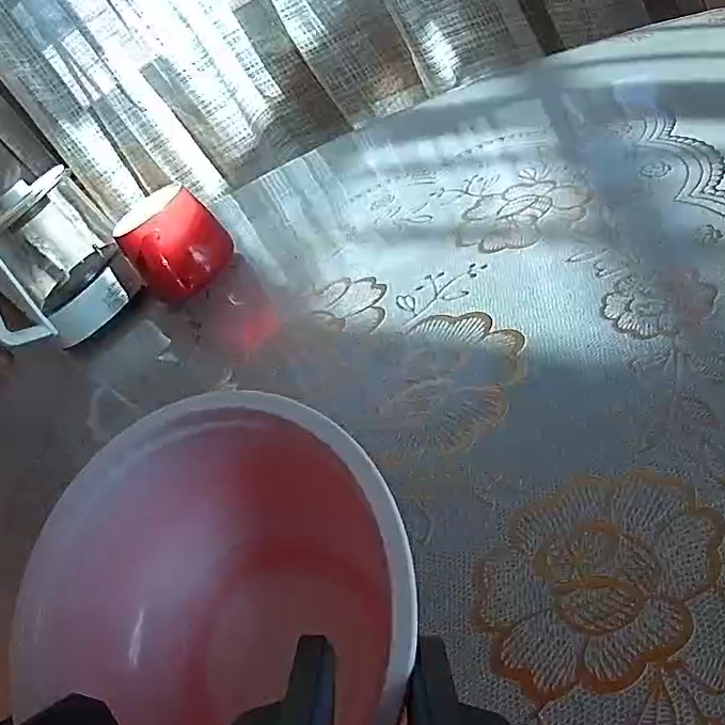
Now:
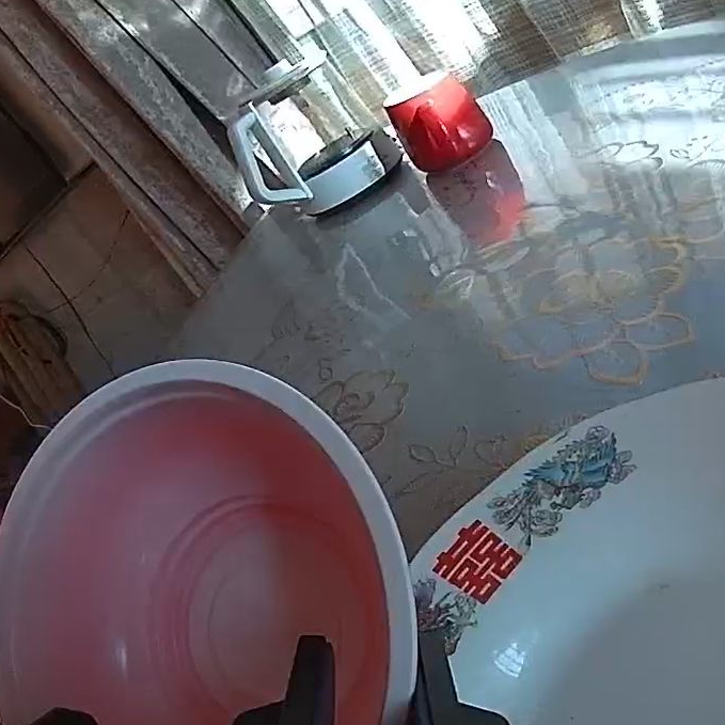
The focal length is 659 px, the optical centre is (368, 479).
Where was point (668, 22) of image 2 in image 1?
[463, 72]
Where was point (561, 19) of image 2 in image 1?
[347, 76]
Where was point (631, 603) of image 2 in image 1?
out of view
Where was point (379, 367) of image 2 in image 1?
hidden
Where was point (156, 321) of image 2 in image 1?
out of view
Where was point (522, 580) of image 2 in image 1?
out of view
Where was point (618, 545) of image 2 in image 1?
out of view
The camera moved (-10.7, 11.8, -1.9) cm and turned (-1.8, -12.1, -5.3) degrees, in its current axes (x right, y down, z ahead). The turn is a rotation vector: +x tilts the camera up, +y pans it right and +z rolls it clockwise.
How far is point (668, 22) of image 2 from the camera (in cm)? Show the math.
In image 1: (463, 72)
Lens distortion: too large to triangulate
Estimated depth ~ 75.4 cm
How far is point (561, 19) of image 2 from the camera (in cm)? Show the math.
In image 1: (347, 76)
Lens distortion: too large to triangulate
Estimated depth ~ 83.4 cm
